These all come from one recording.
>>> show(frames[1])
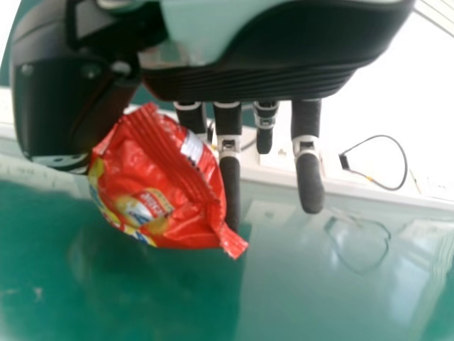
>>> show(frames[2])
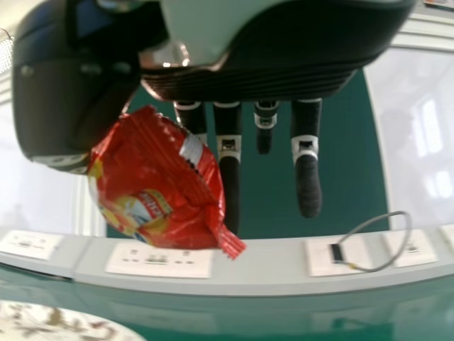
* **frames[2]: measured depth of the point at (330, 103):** 582 millimetres
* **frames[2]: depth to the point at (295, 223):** 556 millimetres
